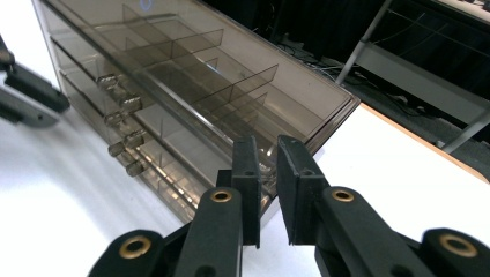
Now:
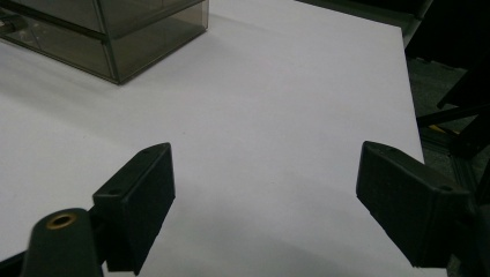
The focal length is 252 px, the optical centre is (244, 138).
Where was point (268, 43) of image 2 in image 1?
hidden
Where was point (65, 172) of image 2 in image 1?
out of view
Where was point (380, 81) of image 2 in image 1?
out of view
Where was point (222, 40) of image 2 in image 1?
hidden
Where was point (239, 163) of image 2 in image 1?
out of view
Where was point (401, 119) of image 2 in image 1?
out of view
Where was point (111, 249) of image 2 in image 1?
on the gripper
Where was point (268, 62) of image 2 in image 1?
hidden
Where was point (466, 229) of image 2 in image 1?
on the gripper
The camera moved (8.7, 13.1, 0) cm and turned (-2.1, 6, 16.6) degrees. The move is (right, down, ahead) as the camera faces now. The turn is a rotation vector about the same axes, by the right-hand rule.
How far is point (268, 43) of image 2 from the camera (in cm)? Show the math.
Match in image 1: hidden, so can't triangulate
Estimated depth ≈ 27.5 cm
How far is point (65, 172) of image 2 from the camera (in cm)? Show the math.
Match in image 1: out of view, so can't triangulate
Estimated depth ≈ 13.2 cm
